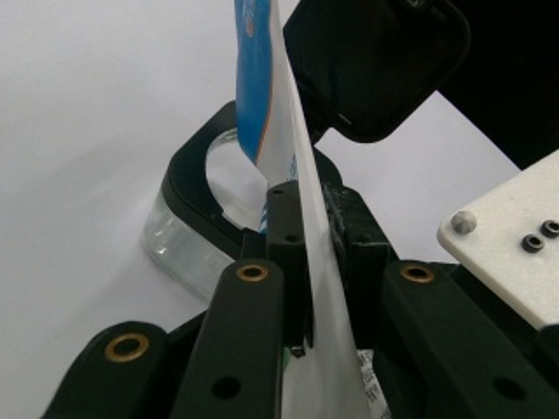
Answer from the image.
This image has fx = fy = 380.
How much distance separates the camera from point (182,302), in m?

0.214 metres

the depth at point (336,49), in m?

0.179 metres

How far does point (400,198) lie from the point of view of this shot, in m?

0.336 metres

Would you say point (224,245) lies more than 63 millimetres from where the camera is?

yes

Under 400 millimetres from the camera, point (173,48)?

yes

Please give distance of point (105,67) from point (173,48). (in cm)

5.9 centimetres

